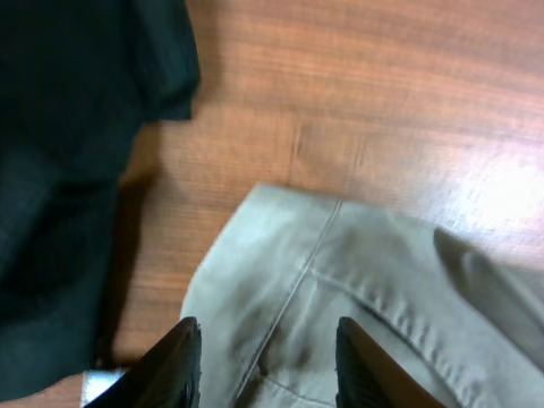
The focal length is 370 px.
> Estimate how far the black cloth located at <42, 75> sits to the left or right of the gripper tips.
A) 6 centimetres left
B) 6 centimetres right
A
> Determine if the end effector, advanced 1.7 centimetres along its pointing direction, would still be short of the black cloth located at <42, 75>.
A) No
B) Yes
B
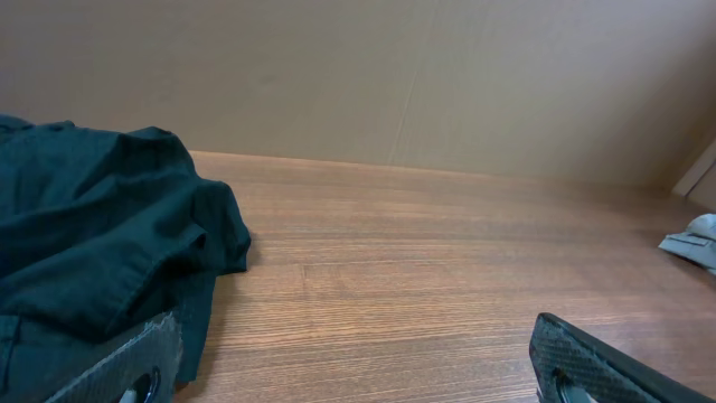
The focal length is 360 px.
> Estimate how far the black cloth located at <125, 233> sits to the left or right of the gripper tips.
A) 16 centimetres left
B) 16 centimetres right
A
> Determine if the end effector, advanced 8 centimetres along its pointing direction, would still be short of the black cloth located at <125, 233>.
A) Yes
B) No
A
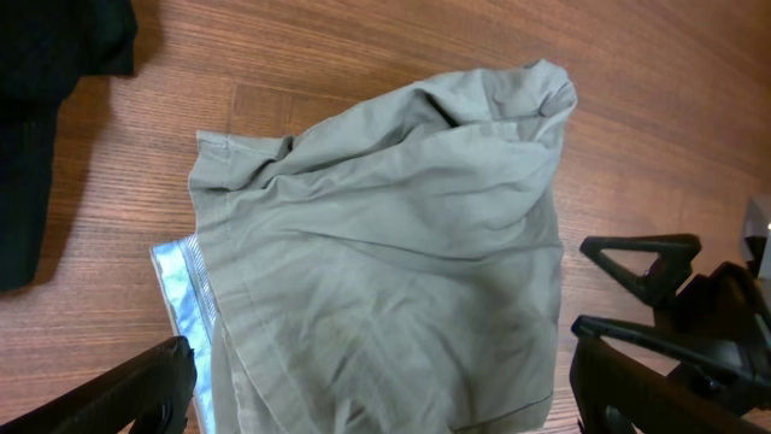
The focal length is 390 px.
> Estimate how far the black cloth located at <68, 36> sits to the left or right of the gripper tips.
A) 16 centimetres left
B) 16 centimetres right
A
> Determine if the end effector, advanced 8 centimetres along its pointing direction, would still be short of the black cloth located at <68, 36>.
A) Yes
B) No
A
